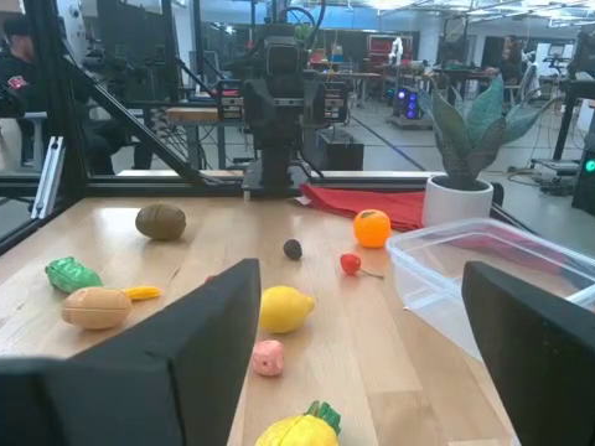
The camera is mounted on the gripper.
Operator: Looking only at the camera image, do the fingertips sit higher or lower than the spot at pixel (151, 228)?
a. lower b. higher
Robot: a. lower
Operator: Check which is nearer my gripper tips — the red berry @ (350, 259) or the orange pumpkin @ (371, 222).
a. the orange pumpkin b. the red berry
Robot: b. the red berry
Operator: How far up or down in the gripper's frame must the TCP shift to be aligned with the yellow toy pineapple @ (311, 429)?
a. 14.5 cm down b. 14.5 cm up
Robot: a. 14.5 cm down
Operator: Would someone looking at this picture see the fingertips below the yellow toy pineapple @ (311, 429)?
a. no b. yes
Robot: a. no
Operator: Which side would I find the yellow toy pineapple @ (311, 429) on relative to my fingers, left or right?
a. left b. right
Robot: a. left
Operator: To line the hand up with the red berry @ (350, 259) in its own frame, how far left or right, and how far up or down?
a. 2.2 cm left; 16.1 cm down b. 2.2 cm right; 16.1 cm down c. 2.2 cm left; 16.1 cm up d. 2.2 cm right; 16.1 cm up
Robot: b. 2.2 cm right; 16.1 cm down
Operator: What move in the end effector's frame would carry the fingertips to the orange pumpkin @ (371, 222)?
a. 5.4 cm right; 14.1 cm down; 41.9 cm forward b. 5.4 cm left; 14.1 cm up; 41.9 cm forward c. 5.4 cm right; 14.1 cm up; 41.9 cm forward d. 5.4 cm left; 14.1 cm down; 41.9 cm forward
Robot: a. 5.4 cm right; 14.1 cm down; 41.9 cm forward
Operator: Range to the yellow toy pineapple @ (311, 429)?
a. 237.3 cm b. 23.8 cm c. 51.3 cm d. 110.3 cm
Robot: b. 23.8 cm
